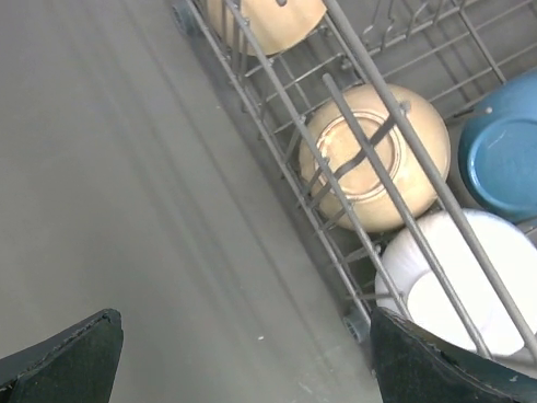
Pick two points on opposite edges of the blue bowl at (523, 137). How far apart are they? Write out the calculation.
Real size ≈ 10.1 cm
Edge pixels: (521, 76), (521, 221)
Apparent size = 221 − 76 = 145 px
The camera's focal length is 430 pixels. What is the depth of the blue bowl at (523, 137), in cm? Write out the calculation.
Distance = focal length × real size / apparent size = 430 × 10.1 / 145 = 30.0 cm
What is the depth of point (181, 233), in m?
0.401
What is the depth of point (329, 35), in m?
0.412
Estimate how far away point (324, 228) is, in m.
0.328
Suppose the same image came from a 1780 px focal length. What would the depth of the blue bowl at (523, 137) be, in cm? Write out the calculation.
Distance = focal length × real size / apparent size = 1780 × 10.1 / 145 = 124.0 cm
